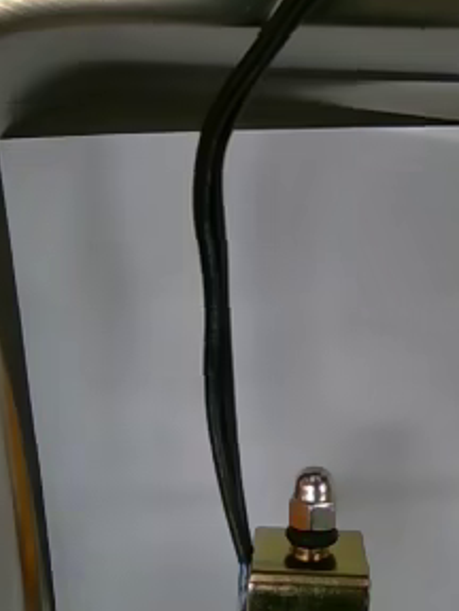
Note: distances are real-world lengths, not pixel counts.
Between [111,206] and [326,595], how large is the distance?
0.179 ft

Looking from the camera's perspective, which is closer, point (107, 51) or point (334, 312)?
point (107, 51)

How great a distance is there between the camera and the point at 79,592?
5.01 inches

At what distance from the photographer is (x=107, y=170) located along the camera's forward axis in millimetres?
108

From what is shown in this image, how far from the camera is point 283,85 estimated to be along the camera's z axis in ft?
0.33

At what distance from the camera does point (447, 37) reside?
7.7 cm

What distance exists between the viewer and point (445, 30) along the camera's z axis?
0.08 m

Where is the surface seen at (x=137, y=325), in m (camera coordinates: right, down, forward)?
(-0.012, 0.003, 0.115)

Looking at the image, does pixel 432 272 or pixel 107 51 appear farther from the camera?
pixel 432 272

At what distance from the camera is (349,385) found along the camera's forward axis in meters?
0.12

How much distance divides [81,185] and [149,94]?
0.01 m

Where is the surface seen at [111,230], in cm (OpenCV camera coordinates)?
(-1.5, -1.0, 11.1)

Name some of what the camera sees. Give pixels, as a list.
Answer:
- black cable (217, 266)

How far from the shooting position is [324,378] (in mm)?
118

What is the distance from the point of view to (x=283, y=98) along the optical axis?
0.10m

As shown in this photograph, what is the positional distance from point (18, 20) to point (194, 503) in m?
0.07

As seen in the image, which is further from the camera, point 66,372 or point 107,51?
point 66,372
